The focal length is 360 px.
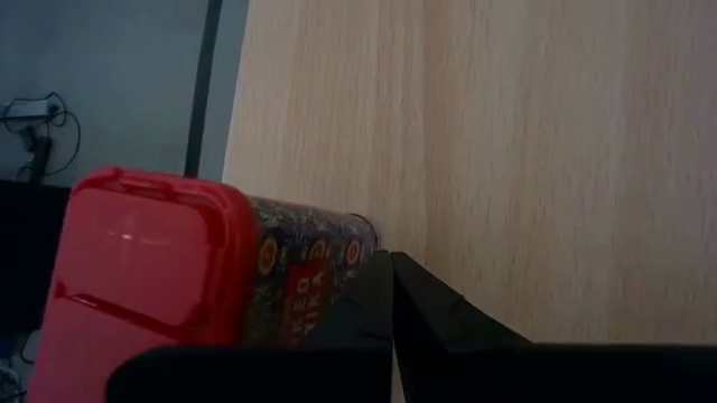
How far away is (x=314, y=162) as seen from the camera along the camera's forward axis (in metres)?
0.14

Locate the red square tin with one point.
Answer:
(136,279)

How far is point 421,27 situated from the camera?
0.13 meters

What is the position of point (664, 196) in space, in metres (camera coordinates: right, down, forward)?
(0.083, -0.002, 0.098)

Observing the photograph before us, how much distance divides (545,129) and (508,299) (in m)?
0.05

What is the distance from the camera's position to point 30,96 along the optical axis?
180.9cm

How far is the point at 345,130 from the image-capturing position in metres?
0.13

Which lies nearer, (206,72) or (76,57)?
(206,72)

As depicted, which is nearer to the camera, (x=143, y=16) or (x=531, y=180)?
(x=531, y=180)

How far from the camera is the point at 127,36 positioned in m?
1.58

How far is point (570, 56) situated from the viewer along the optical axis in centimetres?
10.9

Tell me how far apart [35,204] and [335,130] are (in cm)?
187.2

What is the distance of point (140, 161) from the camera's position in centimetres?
148.1

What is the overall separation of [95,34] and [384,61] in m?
2.11

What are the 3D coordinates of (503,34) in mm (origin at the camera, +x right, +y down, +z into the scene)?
(46, -55, 116)

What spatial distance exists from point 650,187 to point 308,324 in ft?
0.33

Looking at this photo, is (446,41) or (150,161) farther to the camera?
(150,161)

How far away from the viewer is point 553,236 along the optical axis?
106 mm
